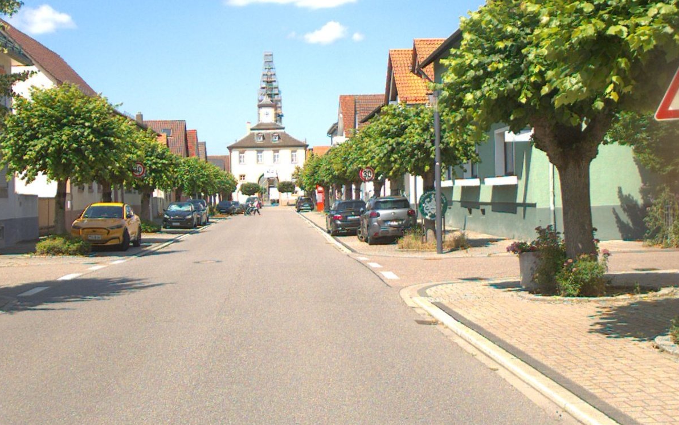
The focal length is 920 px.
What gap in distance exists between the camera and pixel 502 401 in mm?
7391

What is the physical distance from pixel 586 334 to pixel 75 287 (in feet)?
33.8

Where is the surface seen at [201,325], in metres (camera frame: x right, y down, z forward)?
(-1.72, 1.34, 11.41)

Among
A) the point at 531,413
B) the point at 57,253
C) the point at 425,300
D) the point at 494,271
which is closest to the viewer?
the point at 531,413

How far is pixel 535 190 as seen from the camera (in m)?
28.0

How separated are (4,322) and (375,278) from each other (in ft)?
25.7

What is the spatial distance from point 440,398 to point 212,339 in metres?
3.65

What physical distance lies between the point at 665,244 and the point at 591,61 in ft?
58.4

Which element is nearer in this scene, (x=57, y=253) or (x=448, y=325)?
(x=448, y=325)

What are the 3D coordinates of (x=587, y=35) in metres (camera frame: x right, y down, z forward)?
(2.17, -1.48, 8.14)

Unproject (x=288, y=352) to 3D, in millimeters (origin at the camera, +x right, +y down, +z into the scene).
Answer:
(-525, 1369, 9440)

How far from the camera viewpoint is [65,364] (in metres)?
8.88

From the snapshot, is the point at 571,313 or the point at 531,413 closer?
the point at 531,413

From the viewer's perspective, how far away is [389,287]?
16.4 meters

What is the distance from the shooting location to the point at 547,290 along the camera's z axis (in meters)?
15.0

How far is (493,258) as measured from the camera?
908 inches

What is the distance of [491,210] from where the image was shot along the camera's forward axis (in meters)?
34.0

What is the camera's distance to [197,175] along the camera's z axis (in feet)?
214

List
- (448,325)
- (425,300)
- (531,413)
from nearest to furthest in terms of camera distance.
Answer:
1. (531,413)
2. (448,325)
3. (425,300)

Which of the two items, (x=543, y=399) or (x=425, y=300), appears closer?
(x=543, y=399)

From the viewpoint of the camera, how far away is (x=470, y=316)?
12501 millimetres

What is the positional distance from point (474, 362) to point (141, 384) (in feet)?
10.8

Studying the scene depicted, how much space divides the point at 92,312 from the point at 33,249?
20006 mm
